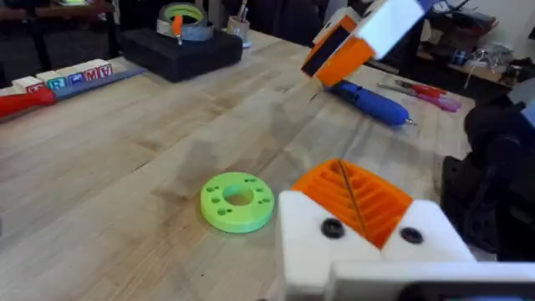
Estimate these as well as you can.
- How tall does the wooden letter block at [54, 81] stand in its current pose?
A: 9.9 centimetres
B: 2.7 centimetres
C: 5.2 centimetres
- B
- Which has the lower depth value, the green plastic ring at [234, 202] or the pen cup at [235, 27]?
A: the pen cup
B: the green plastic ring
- B
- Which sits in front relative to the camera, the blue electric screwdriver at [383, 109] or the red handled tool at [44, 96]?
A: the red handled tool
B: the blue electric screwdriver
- A
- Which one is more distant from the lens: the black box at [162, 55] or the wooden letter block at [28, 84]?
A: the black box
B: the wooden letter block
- A
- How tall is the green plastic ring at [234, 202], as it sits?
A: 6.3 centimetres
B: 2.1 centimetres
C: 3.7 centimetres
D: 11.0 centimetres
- B
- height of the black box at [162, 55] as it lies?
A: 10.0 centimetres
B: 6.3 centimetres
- B
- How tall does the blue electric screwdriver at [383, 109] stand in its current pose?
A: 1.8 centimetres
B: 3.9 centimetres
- B
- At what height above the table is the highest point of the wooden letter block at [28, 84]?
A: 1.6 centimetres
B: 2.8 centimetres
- B
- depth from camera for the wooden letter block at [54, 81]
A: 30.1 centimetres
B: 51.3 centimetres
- B
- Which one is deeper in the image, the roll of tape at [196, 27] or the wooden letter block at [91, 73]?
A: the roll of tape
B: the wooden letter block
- A
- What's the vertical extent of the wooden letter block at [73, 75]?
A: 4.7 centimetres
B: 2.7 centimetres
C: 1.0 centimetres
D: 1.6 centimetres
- B
